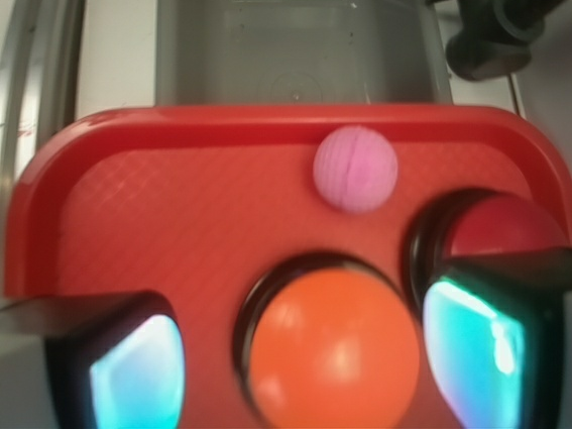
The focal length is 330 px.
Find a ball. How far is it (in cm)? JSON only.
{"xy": [354, 168], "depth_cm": 14.3}
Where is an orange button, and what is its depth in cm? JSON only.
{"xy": [333, 348], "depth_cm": 12.9}
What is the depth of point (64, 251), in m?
0.15
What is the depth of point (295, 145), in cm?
17.7
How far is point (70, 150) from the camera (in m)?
0.15
